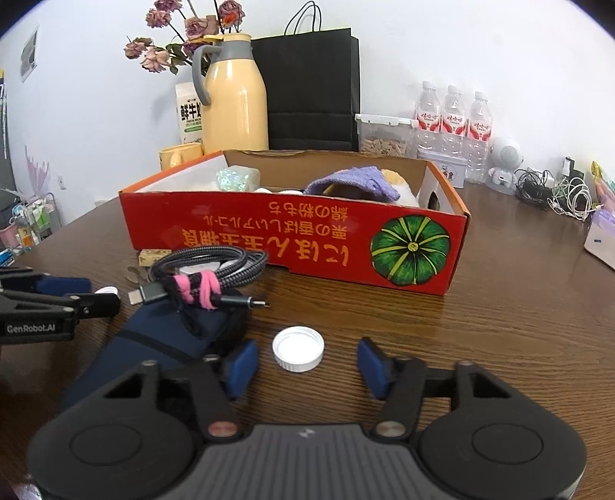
- estimated depth of point column 115, row 90: 74.3 centimeters
- point column 177, row 87 depth from viewpoint: 53.2 centimeters
- Euclidean point column 115, row 90–point column 177, row 87: 54.7 centimeters
- farthest of point column 220, row 306 and point column 85, row 148: Point column 85, row 148
- point column 524, row 329 distance from viewpoint: 17.7 centimeters
- depth of point column 84, row 153: 95.8 centimeters
- true distance point column 85, row 148 to point column 84, row 153: 3.2 centimeters
